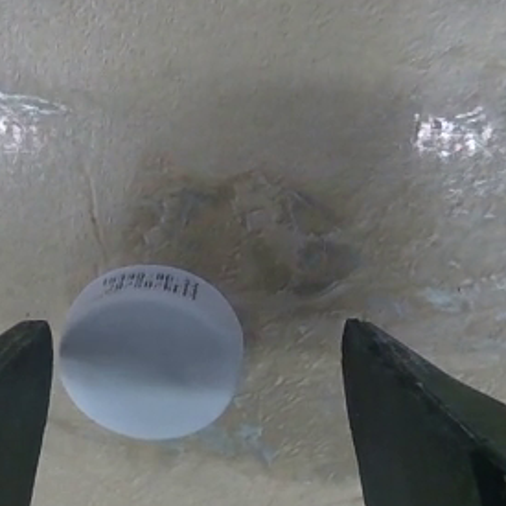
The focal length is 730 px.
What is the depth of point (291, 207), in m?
0.147
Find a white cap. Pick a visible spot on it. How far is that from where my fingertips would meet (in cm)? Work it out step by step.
Where the fingertips would meet: pixel (195, 337), depth: about 14.9 cm
White cap: pixel (149, 352), depth: about 15.2 cm
Forward = object depth - fingertip depth = 15.2 - 14.9 = 0.3 cm
Right of the fingertips: about -1.0 cm
Down from the fingertips: about 0.3 cm
Straight-line distance = sqrt(forward^2 + right^2 + down^2) = sqrt(0.3^2 + (-1.0)^2 + 0.3^2) = 1.1 cm
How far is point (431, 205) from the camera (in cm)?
14.5
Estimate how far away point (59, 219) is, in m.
0.152
